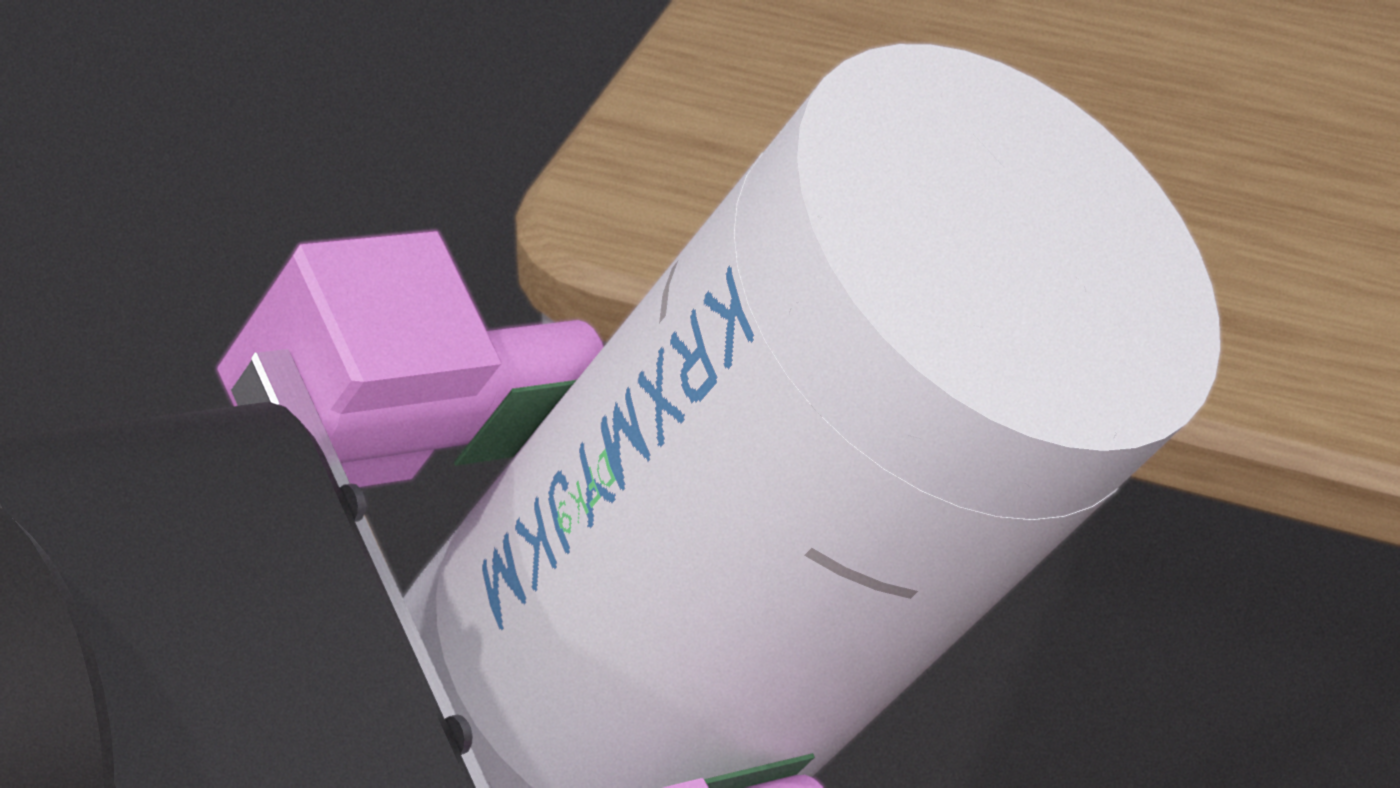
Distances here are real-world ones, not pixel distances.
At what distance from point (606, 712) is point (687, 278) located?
6.1 cm

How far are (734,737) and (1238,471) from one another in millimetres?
574

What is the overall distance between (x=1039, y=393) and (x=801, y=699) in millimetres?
60

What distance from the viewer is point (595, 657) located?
0.414 m

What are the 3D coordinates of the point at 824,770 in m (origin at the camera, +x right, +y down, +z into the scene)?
(0.057, 0.174, 1.493)

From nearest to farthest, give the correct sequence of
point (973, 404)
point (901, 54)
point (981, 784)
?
point (973, 404) < point (901, 54) < point (981, 784)

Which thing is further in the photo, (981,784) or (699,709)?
(981,784)

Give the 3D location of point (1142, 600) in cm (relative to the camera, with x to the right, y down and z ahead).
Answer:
(21.7, 10.1, 158.5)

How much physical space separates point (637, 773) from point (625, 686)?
0.053 ft

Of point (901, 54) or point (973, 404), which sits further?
point (901, 54)

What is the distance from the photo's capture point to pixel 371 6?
1997mm

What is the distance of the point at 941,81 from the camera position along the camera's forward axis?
39.7 cm

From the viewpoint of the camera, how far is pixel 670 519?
396 mm

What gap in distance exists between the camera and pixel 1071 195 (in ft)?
1.302

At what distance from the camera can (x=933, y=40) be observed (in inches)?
44.44

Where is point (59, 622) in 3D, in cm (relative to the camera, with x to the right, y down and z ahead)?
(-7.0, 2.5, 35.6)

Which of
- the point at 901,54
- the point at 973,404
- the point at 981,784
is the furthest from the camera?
the point at 981,784

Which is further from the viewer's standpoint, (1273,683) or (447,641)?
(1273,683)

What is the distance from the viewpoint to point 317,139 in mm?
1885

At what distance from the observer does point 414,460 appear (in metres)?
0.445

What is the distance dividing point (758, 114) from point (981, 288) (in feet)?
2.358

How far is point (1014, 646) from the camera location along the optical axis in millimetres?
1558

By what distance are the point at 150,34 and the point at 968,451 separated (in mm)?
1656
